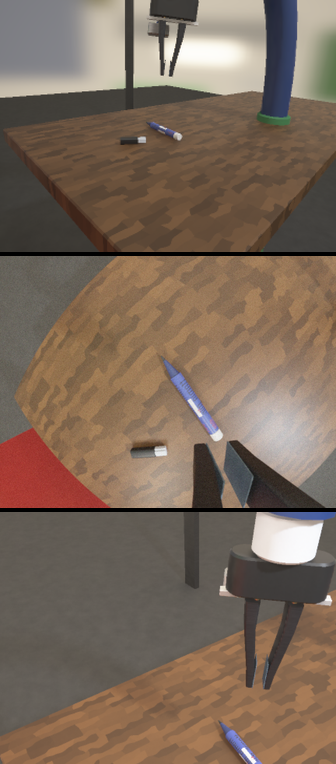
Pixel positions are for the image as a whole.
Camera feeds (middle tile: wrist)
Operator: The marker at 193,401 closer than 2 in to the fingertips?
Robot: nope
